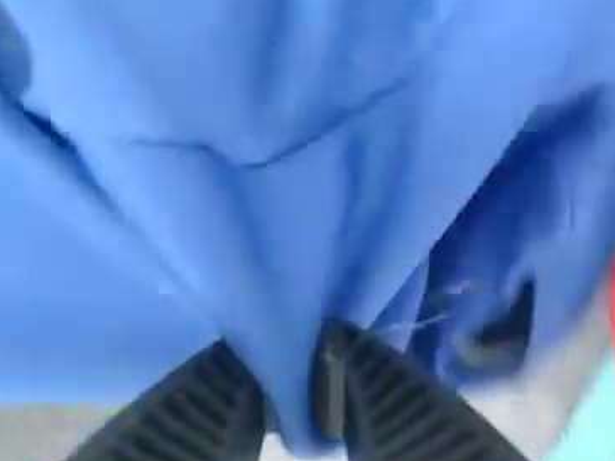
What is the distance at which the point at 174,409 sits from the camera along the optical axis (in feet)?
0.354

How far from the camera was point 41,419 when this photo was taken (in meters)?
0.245

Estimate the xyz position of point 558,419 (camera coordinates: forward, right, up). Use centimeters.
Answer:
(23.1, 7.7, -5.8)

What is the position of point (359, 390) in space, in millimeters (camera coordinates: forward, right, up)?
(115, 8, -24)

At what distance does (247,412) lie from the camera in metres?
0.113

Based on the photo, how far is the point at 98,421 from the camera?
0.244 meters

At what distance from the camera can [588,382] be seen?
22.3 cm

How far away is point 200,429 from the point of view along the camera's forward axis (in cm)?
10.5

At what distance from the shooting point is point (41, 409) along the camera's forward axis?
0.800ft

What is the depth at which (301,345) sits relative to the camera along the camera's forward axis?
0.131 m

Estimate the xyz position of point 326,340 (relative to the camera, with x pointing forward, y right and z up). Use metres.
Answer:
(0.130, 0.003, -0.019)

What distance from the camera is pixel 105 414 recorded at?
242 mm
